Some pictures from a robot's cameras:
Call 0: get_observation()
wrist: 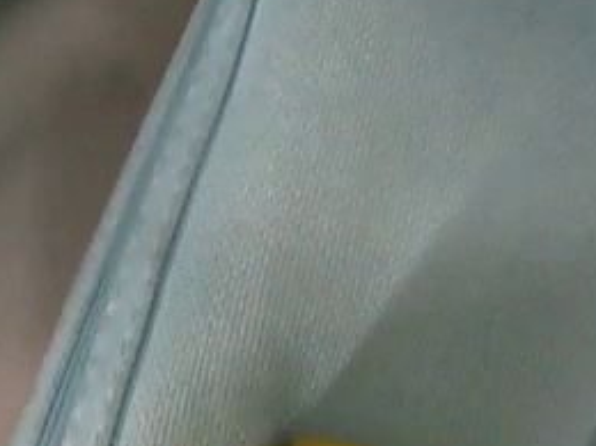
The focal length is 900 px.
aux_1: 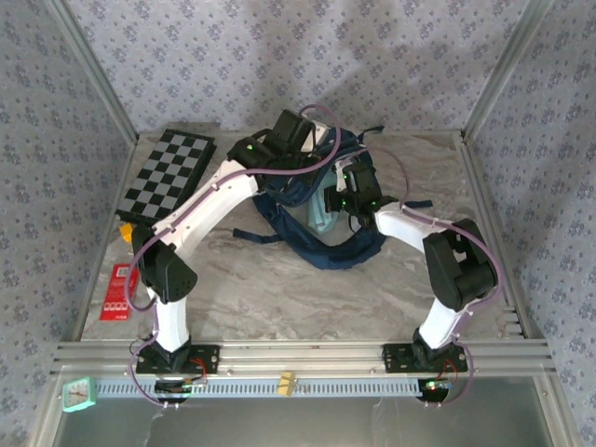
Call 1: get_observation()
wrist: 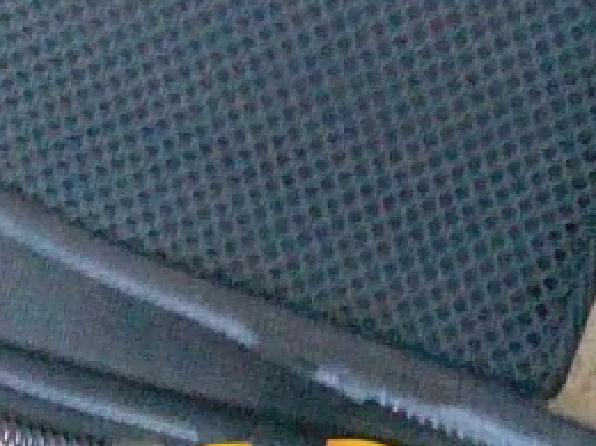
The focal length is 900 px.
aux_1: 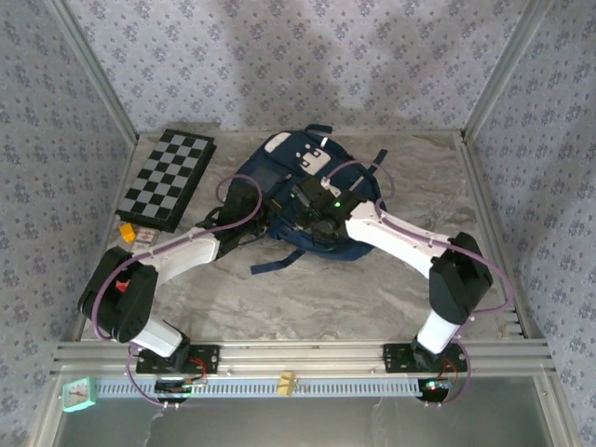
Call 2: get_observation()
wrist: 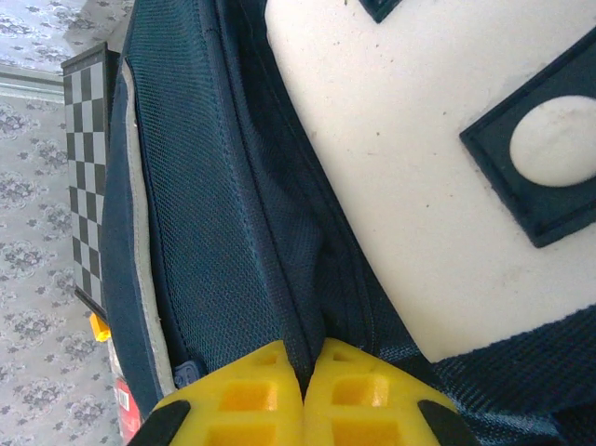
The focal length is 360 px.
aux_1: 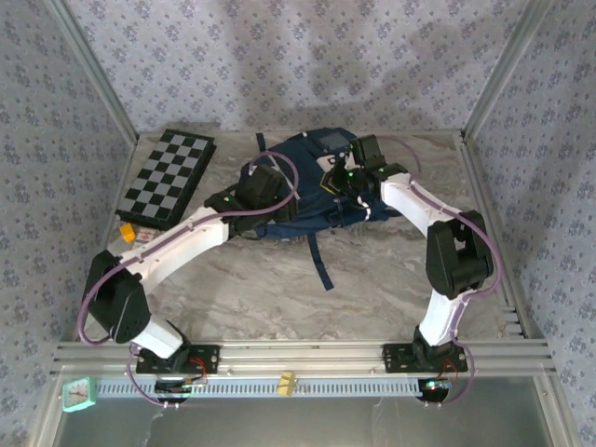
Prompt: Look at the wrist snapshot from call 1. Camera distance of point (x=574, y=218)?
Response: I'd estimate 9.3 cm.

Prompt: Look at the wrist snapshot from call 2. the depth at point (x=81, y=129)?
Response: It's about 49.1 cm away.

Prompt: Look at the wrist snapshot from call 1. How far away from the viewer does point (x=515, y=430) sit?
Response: Maybe 9.0 cm.

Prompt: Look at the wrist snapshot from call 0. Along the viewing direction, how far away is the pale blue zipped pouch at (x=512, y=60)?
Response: 9.8 cm or so.

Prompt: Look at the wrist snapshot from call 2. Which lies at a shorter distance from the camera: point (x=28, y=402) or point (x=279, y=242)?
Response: Going with point (x=279, y=242).

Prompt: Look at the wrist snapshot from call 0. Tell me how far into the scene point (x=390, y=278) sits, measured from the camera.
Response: About 9.5 cm from the camera.

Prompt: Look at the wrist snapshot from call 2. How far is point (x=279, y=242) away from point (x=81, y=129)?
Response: ~51.7 cm

